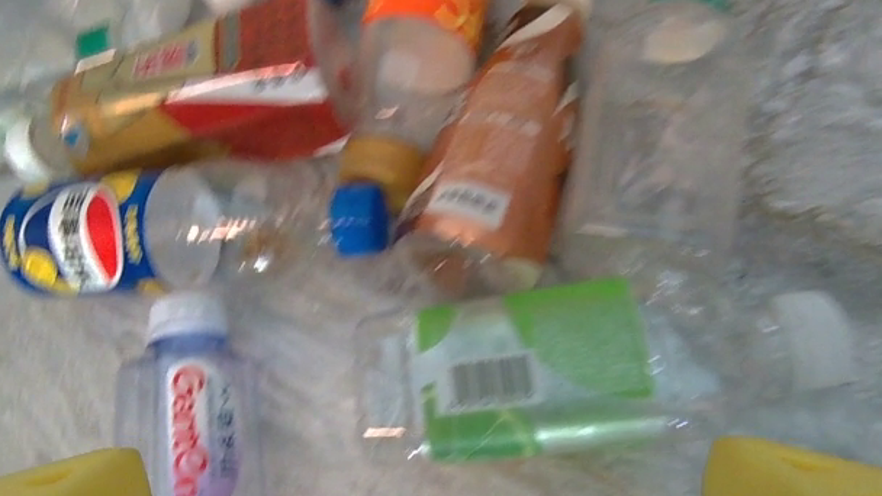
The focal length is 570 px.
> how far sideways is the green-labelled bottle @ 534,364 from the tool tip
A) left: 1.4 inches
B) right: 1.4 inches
B
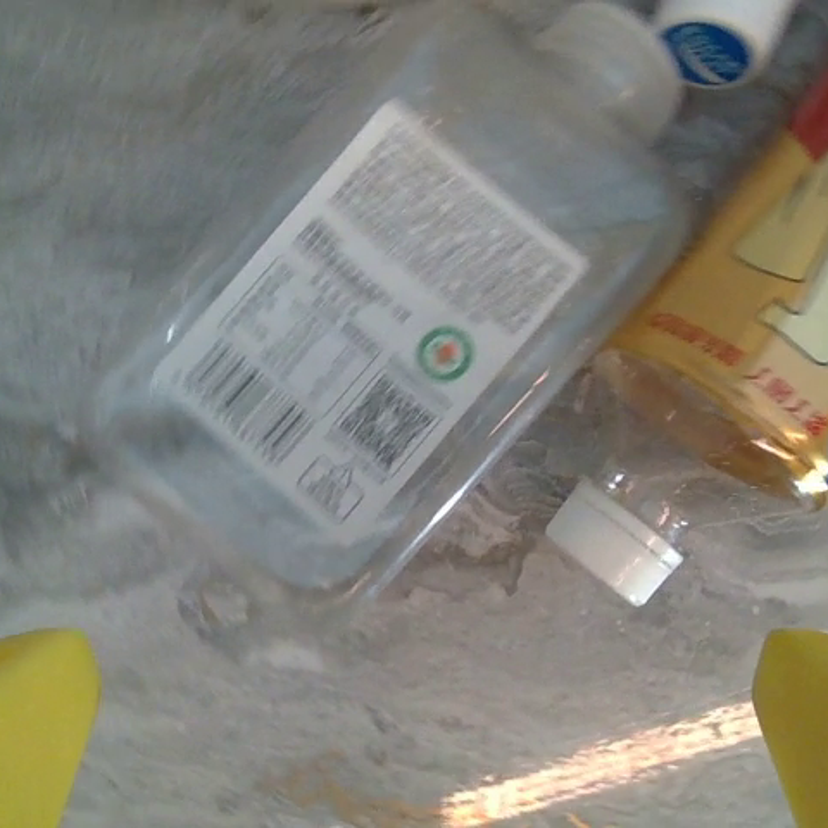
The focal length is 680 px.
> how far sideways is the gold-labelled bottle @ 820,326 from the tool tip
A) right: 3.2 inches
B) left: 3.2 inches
A
